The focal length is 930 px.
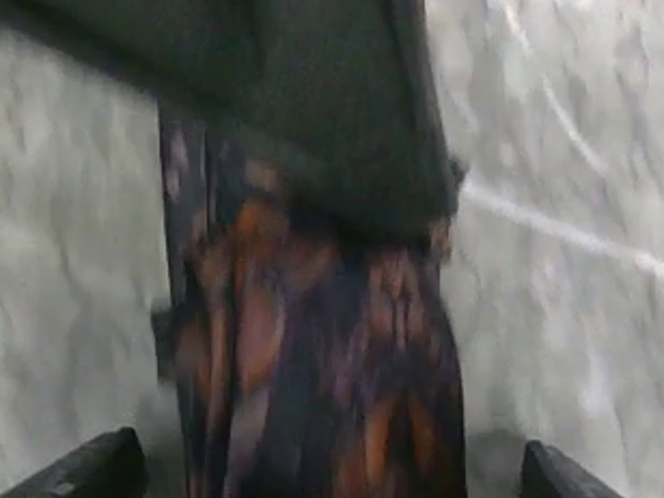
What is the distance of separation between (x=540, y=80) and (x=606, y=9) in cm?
1.8

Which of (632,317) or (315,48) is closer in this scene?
(315,48)

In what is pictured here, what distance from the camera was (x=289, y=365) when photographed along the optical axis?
0.14 m

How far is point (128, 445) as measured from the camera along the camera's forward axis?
0.14 metres

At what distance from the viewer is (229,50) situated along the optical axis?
12.7 cm

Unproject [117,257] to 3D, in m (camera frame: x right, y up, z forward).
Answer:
(-0.036, -0.002, 0.161)

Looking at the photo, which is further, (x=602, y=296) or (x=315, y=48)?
(x=602, y=296)

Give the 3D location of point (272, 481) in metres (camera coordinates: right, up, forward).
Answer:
(-0.009, -0.036, 0.140)

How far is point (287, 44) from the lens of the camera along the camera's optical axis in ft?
0.42

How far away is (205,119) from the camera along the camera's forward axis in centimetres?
13.2

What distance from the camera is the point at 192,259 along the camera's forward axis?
153mm

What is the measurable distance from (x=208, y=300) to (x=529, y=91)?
67mm

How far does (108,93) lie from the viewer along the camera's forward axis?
168 millimetres

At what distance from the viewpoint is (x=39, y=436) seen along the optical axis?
15.5cm

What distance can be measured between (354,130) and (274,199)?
0.02 m

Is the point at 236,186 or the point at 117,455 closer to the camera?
the point at 117,455

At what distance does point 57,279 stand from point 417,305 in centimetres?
6.2

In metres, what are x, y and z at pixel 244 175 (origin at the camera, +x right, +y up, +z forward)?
(-0.014, 0.011, 0.153)

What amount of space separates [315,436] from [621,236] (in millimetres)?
63

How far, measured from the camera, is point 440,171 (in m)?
0.14

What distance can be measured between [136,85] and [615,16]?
8.8 cm
